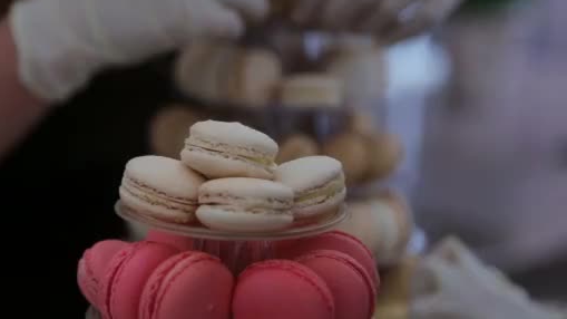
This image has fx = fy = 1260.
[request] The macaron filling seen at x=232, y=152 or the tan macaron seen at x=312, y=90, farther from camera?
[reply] the tan macaron
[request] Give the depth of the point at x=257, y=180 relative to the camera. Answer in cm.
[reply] 57.9 cm
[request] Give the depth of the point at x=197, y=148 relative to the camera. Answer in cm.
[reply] 59.2 cm
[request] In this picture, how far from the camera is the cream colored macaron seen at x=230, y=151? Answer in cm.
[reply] 58.5 cm
